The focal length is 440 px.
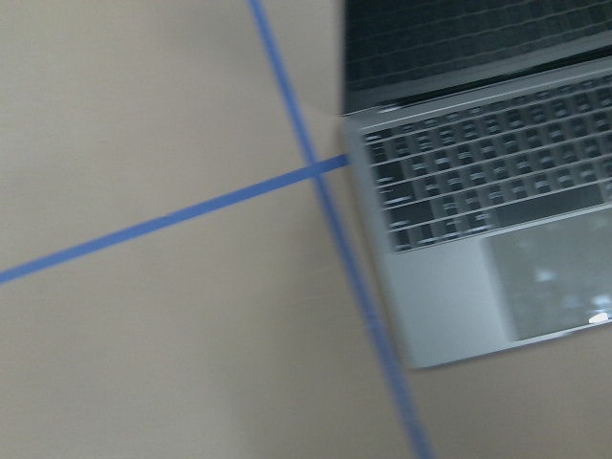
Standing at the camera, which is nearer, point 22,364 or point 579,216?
point 579,216

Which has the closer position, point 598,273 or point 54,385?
point 598,273

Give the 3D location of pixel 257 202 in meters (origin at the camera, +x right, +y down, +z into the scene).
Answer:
(-0.041, -0.025, 0.381)

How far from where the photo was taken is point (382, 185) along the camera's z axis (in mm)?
365

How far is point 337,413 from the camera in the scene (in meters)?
0.37

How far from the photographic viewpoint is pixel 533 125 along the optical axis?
1.153ft

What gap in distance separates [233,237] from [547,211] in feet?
0.84

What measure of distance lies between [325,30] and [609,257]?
30.1 cm

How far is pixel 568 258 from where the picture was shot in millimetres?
354

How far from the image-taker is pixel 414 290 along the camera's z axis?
0.37 meters

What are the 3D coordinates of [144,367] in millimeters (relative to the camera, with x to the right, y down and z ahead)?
(-138, 117, 381)

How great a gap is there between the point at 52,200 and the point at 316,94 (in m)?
0.25

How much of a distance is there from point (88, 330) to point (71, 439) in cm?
9.5

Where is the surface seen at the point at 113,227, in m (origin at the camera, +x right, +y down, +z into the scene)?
(-0.169, -0.004, 0.389)

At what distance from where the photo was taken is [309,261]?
0.38 metres

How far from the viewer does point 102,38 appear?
1.316ft

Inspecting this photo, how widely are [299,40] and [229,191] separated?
146mm

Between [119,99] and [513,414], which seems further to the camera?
[119,99]

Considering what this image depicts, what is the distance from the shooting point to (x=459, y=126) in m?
0.36

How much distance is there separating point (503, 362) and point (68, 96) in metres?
0.44

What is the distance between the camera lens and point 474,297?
14.18 inches
